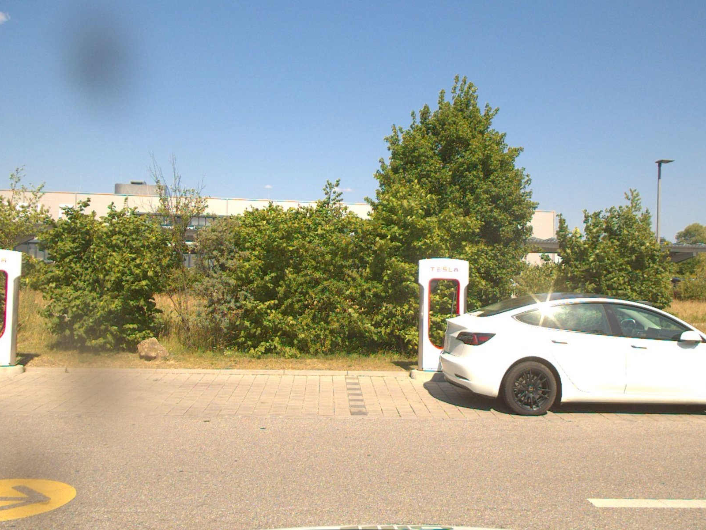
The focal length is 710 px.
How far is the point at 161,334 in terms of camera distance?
14770 mm

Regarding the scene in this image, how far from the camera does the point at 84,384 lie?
10.1m

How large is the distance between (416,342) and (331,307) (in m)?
1.80

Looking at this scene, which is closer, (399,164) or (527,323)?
(527,323)

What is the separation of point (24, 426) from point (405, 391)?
4.96m

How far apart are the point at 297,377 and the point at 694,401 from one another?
5.55m

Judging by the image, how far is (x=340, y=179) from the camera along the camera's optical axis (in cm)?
3331

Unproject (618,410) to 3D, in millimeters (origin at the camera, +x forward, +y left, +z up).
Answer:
(9095, -3395, -1766)

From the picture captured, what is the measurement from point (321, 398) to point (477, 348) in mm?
2163

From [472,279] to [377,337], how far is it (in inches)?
82.6

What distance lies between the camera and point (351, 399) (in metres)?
9.56

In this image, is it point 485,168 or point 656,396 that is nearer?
point 656,396

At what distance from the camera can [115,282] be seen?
43.4 feet

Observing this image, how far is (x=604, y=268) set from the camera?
1358 cm

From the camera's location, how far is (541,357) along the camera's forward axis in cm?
909

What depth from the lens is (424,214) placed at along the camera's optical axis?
1585 centimetres

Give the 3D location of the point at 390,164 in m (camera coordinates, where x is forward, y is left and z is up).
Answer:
(17.17, -0.90, 2.31)

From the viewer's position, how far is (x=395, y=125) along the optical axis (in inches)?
681

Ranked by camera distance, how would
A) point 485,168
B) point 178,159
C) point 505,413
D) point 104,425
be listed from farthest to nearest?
point 485,168 > point 178,159 > point 505,413 > point 104,425

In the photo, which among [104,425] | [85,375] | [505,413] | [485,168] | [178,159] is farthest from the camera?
[485,168]

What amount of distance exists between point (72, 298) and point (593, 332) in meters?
9.18

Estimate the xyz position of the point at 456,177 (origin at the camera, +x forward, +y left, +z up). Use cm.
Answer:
(1606, -233, 188)

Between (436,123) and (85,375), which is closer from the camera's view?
(85,375)
